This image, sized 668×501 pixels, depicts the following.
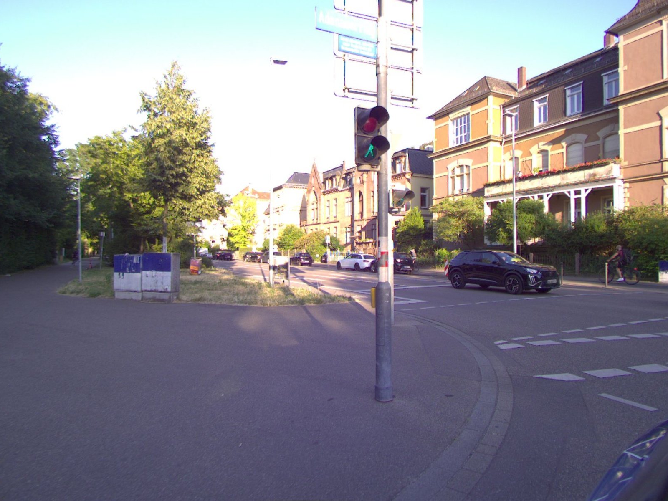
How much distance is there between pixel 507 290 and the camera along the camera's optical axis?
51.1 feet

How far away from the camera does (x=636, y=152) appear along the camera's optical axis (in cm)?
2659

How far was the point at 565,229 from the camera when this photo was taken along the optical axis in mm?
26554

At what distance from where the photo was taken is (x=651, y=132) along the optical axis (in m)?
25.9

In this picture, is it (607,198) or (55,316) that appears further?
(607,198)

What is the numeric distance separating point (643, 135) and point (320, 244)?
124 ft

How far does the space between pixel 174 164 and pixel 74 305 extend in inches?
407

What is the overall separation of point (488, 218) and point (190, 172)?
25.2 metres

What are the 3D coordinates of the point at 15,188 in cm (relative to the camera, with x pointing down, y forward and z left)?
(-317, 2067, 1683)

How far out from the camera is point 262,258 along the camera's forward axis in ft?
182

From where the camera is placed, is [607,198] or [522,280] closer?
[522,280]

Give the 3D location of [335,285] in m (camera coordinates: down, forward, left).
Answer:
(1.51, 18.58, -0.03)

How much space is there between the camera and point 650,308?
35.5 feet

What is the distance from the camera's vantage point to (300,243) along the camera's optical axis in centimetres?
5905

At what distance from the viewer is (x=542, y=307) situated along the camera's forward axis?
11125mm

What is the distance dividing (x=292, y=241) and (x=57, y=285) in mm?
47442

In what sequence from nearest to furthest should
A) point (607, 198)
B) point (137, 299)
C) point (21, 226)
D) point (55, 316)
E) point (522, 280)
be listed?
point (55, 316) → point (137, 299) → point (522, 280) → point (21, 226) → point (607, 198)

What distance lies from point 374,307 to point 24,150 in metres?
24.3

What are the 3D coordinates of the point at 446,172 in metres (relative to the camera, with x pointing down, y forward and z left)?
(-7.08, 39.67, -10.48)

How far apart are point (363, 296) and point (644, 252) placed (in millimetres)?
16657

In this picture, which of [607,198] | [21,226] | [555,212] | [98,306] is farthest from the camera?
[555,212]

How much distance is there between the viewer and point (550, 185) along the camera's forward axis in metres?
30.6

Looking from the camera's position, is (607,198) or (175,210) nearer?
(175,210)
